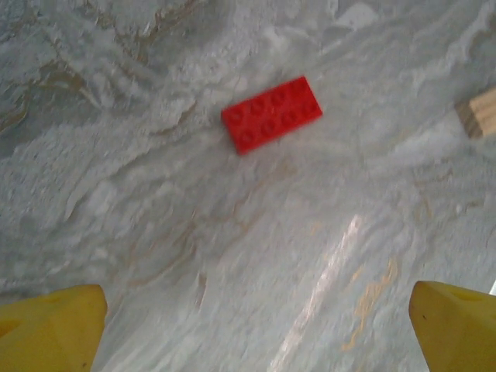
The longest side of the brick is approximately 6.4 cm.
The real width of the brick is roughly 3.2 cm.
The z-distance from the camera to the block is 23.1 cm.
